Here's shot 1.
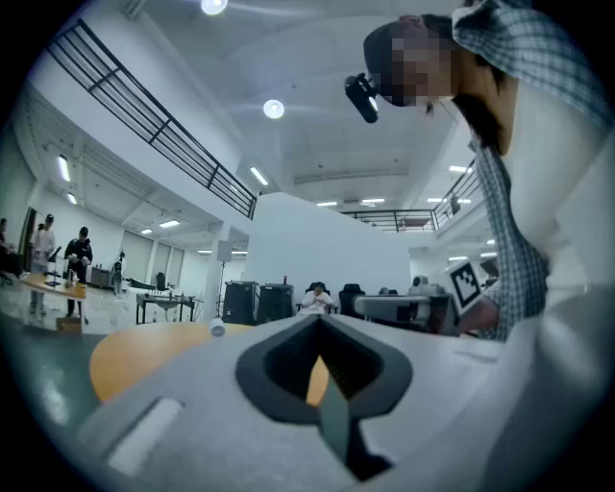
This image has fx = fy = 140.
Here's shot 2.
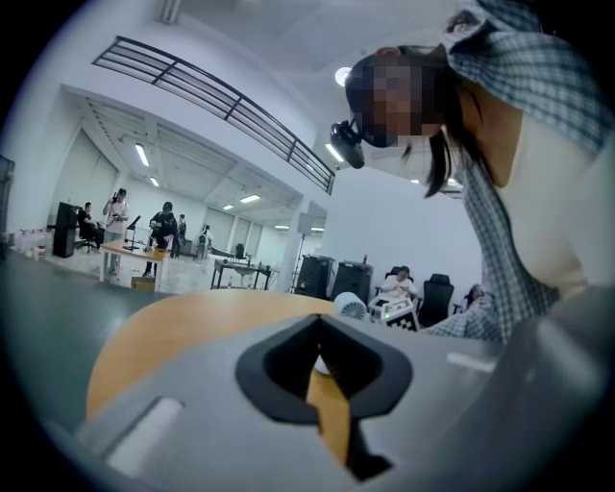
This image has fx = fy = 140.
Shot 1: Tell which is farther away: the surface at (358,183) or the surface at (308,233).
The surface at (358,183)

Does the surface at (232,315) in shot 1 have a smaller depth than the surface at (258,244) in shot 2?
Yes

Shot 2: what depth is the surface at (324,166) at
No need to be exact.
Approx. 3.5 meters

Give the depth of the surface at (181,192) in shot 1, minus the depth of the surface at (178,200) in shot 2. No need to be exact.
-2.0 meters

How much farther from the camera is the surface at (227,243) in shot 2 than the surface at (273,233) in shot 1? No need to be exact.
1.9 meters

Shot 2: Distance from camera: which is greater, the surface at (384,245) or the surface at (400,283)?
The surface at (384,245)

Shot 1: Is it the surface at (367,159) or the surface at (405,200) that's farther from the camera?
The surface at (405,200)

